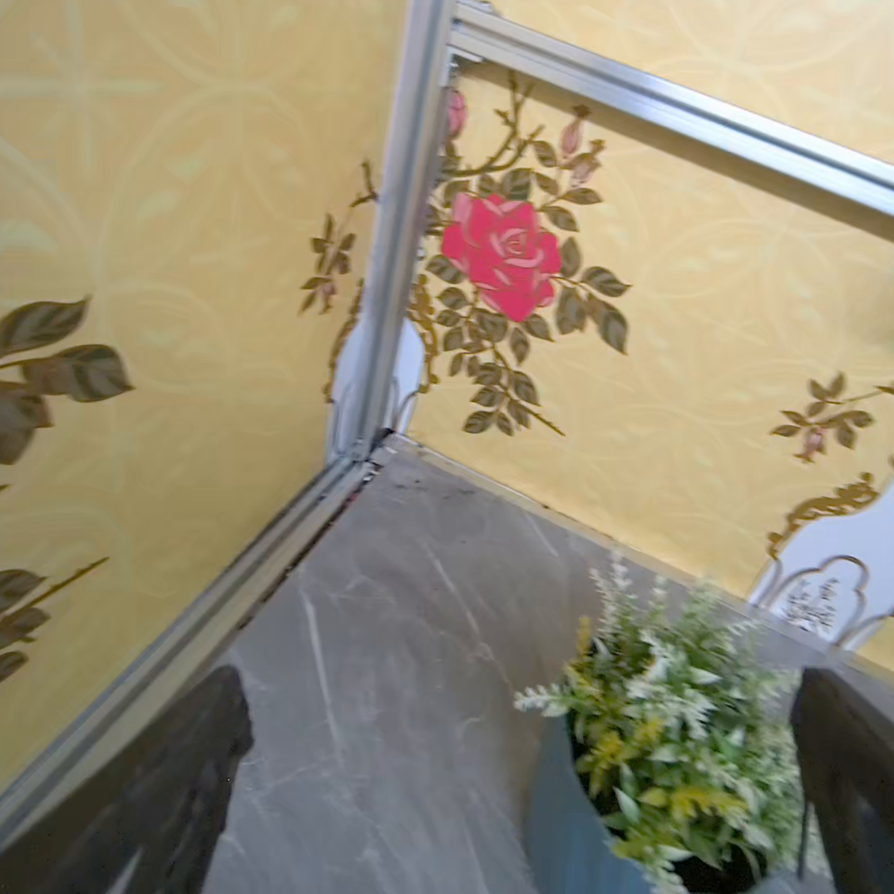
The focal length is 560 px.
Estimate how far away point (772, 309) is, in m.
0.492
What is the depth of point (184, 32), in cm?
27.8
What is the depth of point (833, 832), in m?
0.084
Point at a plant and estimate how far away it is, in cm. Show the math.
Pixel: (661, 694)
Opposite edges: (586, 786), (762, 670)
Size in pixels = sqrt((762 - 586)^2 + (786 - 670)^2) = 211 px
Physical size: about 9.9 cm
Distance = focal length * physical size / size in pixels = 560 * 9.9 / 211 = 26.3 cm
